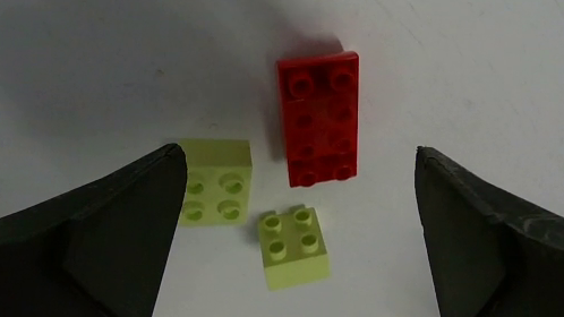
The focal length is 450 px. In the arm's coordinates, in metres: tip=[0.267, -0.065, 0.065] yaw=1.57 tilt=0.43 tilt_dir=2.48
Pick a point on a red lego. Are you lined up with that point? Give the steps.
Red lego: at (318, 87)
Going straight down, the gripper lands at: (279, 107)
Error right in the picture: about 0.016 m
Error up in the picture: about 0.007 m
Picture right, in the arm's axes = (cos(yaw), sin(yaw)) = (cos(1.57), sin(1.57)) = (0.001, 1.000)
Picture up, in the arm's axes = (-sin(yaw), cos(yaw)) = (-1.000, 0.001)
Move = error right * picture right + error up * picture up = 0.016 * (0.001, 1.000) + 0.007 * (-1.000, 0.001) = (-0.007, 0.016) m
New position = tip + move = (0.267, -0.065) + (-0.007, 0.016) = (0.260, -0.049) m
Distance to move = sqrt((-0.007)^2 + 0.016^2) = 0.017 m
Lined up (within 0.02 m)? 0.017 < 0.02, so yes
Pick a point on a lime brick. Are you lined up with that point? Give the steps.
Lime brick: at (293, 249)
Going straight down, the gripper lands at: (279, 107)
Error right in the picture: about 0.003 m
Error up in the picture: about -0.081 m
Picture right, in the arm's axes = (cos(yaw), sin(yaw)) = (cos(1.57), sin(1.57)) = (0.001, 1.000)
Picture up, in the arm's axes = (-sin(yaw), cos(yaw)) = (-1.000, 0.001)
Move = error right * picture right + error up * picture up = 0.003 * (0.001, 1.000) + (-0.081) * (-1.000, 0.001) = (0.081, 0.003) m
New position = tip + move = (0.267, -0.065) + (0.081, 0.003) = (0.348, -0.062) m
Distance to move = sqrt(0.081^2 + 0.003^2) = 0.081 m
Lined up (within 0.02 m)? 0.081 >= 0.02, so no
